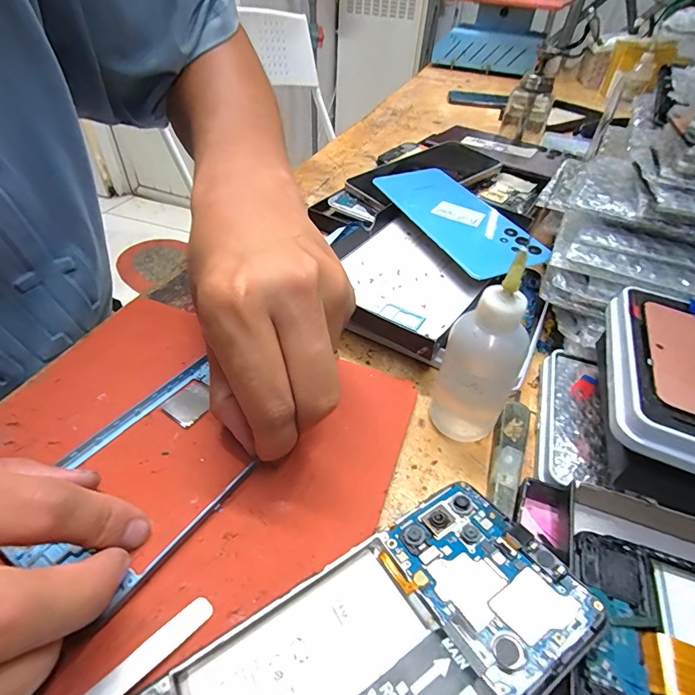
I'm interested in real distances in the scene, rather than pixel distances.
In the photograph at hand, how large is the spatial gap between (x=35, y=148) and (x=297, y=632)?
27.6 centimetres

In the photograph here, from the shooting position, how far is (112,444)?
0.203 m

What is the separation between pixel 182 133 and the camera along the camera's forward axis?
32.1 centimetres

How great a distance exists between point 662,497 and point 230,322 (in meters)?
0.185

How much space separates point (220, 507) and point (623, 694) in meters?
0.159

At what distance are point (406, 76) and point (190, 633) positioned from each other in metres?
2.027

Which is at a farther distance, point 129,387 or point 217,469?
point 129,387

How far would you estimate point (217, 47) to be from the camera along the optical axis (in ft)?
0.955

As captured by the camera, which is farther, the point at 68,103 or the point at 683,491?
the point at 68,103

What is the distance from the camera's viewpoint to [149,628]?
0.151 meters

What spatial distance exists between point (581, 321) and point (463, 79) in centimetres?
83.3

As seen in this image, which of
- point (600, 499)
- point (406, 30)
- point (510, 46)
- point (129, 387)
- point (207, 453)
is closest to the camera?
point (600, 499)

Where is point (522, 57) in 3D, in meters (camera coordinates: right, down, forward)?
(0.375, -0.621, 0.872)

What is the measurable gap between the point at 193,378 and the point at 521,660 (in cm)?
19.8

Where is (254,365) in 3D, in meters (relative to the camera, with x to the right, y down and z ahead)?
(-0.036, 0.007, 0.156)

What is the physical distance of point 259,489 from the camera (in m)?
0.192

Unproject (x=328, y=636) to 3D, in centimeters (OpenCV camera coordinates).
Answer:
(-0.6, 9.8, 13.9)

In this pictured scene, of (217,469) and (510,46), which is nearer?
(217,469)

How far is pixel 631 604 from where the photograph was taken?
14.4 cm

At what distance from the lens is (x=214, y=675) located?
13.3 cm

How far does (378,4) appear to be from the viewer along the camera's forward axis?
155.9 centimetres

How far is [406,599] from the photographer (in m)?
0.145

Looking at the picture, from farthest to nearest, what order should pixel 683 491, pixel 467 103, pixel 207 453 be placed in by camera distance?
pixel 467 103 → pixel 207 453 → pixel 683 491
